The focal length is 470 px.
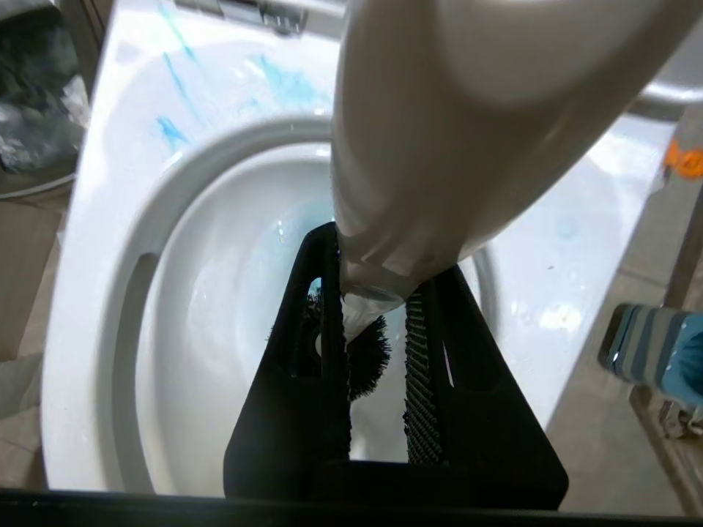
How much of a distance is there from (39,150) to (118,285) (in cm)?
27.7

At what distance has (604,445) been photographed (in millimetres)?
733

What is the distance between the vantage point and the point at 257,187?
1.407 feet

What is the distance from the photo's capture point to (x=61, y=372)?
0.342 meters

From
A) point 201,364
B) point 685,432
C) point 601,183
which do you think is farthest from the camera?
point 685,432

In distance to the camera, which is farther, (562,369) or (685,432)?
(685,432)

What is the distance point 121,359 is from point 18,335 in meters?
0.551

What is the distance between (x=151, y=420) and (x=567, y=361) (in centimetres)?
34.1

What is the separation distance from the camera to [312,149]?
0.402 metres

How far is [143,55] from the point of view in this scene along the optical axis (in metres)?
0.340

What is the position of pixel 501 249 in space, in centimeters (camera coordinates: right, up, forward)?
(10.3, 1.0, 33.3)

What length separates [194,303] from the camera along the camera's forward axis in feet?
1.480

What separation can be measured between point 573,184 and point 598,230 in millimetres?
36

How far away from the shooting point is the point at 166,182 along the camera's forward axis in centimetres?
34.4

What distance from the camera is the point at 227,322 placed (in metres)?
0.476

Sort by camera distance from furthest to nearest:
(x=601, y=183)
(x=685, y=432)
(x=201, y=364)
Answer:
1. (x=685, y=432)
2. (x=201, y=364)
3. (x=601, y=183)

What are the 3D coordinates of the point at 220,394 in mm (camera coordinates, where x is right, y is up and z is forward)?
(-132, -131, 468)

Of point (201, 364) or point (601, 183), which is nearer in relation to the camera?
point (601, 183)

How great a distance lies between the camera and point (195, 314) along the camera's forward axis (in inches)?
17.90

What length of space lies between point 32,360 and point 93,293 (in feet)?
1.532

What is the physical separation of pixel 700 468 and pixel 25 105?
3.299 feet

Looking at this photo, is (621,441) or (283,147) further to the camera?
(621,441)

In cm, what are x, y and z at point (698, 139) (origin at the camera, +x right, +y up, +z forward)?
(50.3, 18.0, 70.8)
